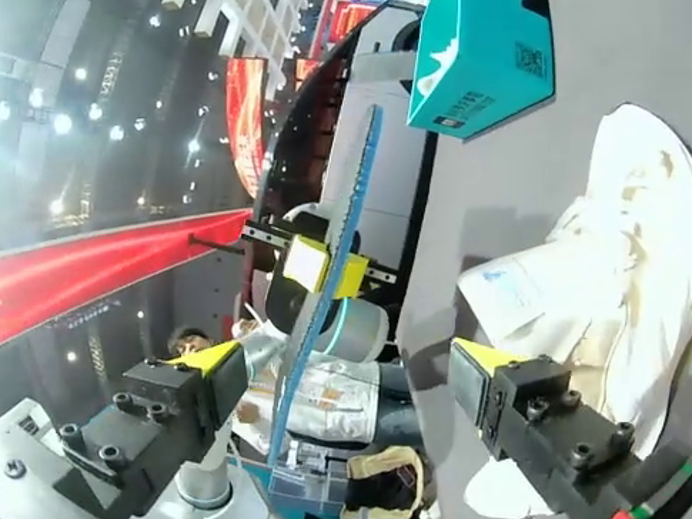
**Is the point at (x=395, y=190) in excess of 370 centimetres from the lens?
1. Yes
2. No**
2

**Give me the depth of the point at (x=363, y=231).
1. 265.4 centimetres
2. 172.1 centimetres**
1

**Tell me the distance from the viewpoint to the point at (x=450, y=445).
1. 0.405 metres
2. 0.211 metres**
1

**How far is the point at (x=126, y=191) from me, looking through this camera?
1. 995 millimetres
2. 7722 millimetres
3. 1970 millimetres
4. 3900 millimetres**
4

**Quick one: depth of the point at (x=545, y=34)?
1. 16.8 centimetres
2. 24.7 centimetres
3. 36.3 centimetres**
2

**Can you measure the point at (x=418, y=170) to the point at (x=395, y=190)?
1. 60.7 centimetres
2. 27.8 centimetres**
2

